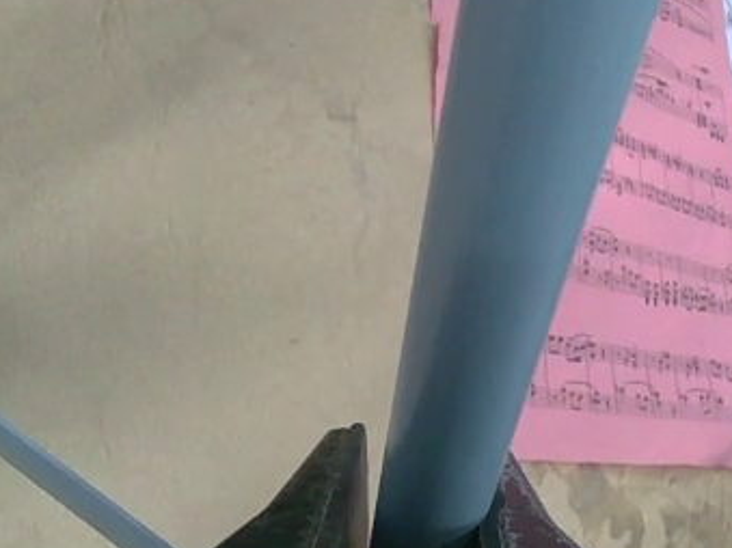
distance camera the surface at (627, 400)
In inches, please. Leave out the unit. 14.8
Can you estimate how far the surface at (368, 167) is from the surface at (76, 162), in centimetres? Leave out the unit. 10.2
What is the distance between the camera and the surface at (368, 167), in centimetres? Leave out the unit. 33.2
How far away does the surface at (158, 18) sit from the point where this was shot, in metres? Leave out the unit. 0.298
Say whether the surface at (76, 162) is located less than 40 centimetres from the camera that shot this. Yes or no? Yes.
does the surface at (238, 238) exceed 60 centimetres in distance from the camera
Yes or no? No.
